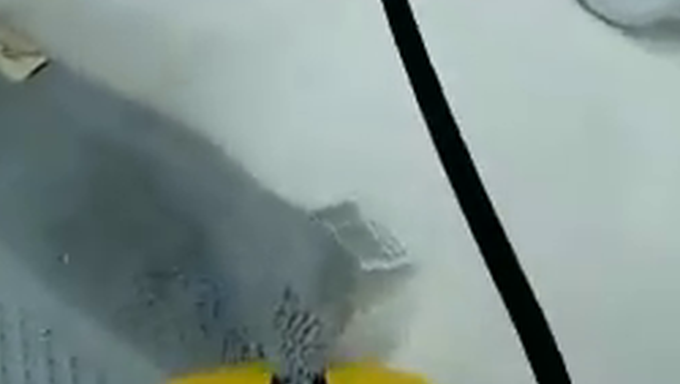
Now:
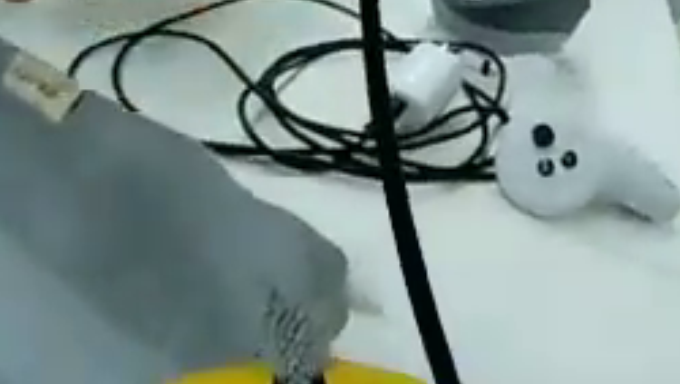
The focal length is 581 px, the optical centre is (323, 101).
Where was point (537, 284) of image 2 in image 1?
[624, 101]
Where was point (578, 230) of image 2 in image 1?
[660, 48]
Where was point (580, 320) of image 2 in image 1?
[679, 150]
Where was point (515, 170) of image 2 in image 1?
out of view
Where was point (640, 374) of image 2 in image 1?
out of view
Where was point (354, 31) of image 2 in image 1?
out of view
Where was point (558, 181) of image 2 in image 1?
out of view
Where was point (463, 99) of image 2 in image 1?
out of view
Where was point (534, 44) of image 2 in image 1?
out of view
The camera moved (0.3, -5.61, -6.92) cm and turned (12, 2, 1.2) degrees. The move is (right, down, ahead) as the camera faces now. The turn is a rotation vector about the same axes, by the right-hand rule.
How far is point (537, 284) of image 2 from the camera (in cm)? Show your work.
Same point in image 1: (624, 101)
Lens distortion: too large to triangulate
Depth ≈ 29.0 cm
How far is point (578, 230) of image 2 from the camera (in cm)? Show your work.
Same point in image 1: (660, 48)
Lens distortion: too large to triangulate
Depth ≈ 32.9 cm
